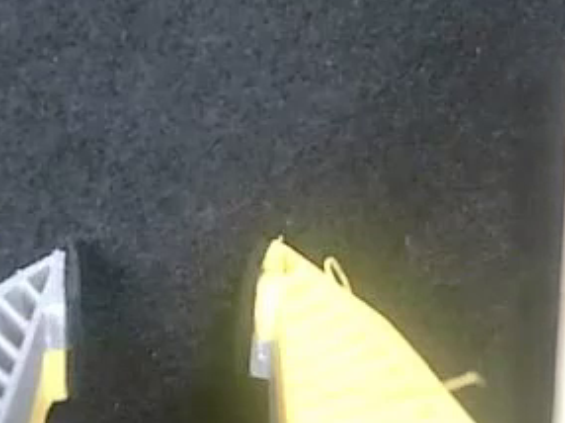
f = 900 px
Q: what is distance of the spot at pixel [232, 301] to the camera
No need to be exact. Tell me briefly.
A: About 0.13 m from the camera.
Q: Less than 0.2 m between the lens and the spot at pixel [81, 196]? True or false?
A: true
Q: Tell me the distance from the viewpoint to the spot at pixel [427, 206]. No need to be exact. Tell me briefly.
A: About 0.13 m.
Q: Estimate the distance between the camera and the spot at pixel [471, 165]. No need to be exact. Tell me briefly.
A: 0.13 m from the camera.
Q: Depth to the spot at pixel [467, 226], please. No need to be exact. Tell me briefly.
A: Depth: 0.14 m.
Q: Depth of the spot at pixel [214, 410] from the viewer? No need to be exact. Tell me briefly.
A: 0.14 m from the camera.
